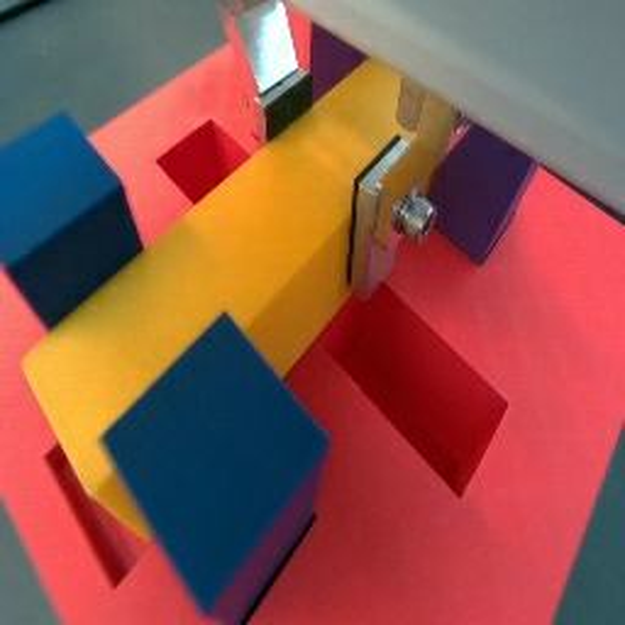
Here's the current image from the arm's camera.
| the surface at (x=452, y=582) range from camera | 0.110 metres. |
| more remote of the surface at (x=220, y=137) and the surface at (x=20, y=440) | The surface at (x=220, y=137). |
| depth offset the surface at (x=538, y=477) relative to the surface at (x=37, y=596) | -0.027 metres. |
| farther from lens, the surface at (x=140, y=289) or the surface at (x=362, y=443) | The surface at (x=362, y=443). |
